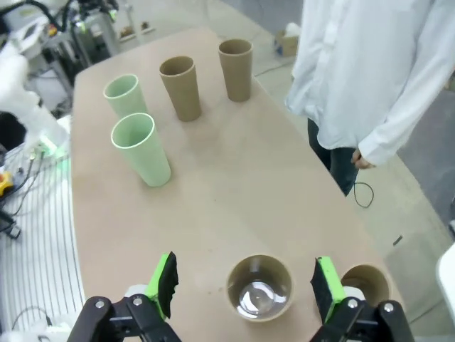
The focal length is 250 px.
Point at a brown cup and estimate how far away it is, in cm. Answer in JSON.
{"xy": [183, 99], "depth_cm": 59.0}
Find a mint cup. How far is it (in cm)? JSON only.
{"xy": [139, 126], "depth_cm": 49.3}
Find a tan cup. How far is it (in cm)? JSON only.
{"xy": [367, 278], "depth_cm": 30.8}
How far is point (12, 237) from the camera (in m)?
0.658
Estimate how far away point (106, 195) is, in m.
0.569
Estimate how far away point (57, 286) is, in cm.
58.5
